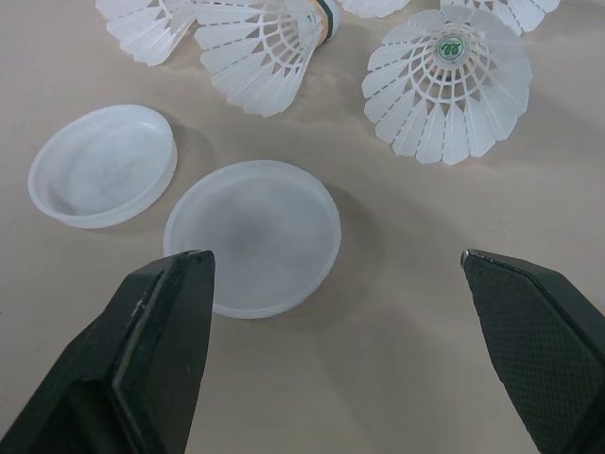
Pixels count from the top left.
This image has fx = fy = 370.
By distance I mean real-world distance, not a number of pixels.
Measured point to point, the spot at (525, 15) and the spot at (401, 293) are 0.16 m apart.
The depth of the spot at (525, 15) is 0.18 m.
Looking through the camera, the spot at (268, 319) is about 0.12 m away.
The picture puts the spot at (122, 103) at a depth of 0.18 m.
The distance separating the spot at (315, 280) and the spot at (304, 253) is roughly 0.01 m.
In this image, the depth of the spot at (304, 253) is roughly 0.13 m.
